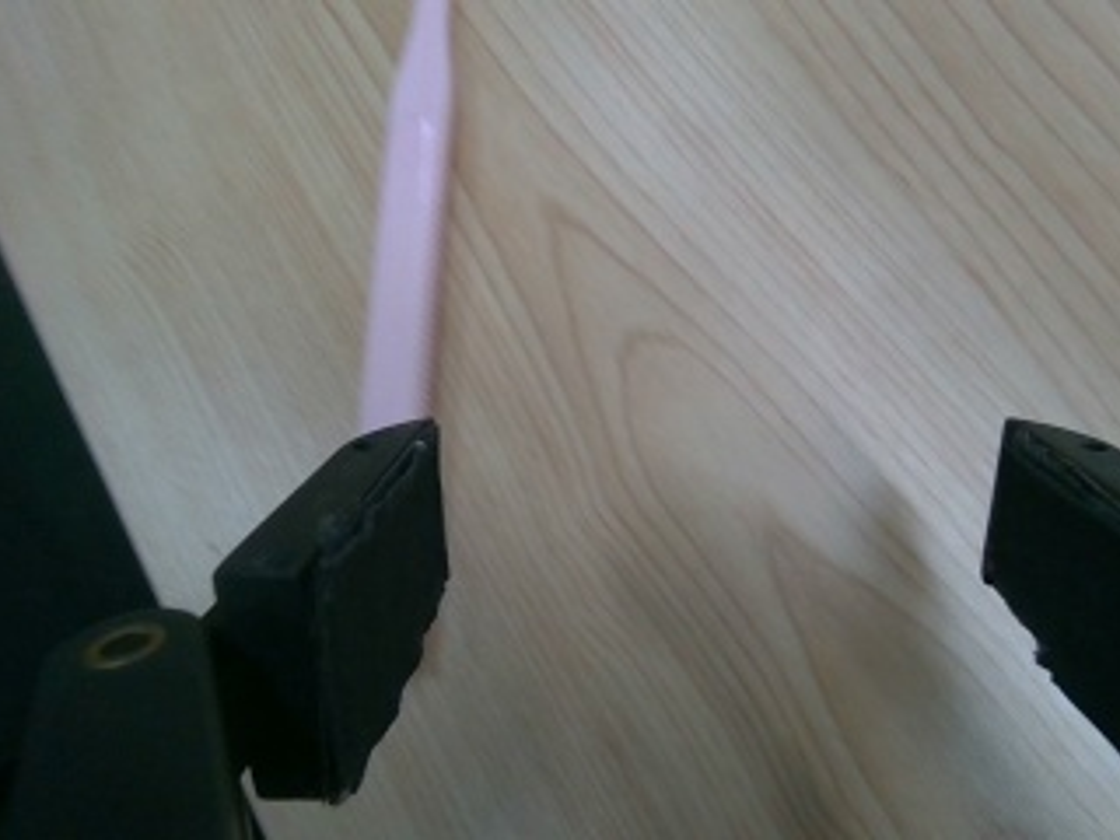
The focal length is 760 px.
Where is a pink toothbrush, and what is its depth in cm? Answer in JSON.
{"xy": [418, 159], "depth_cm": 14.8}
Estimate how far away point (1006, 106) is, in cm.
14.2
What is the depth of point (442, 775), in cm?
13.0
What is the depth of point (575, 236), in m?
0.146
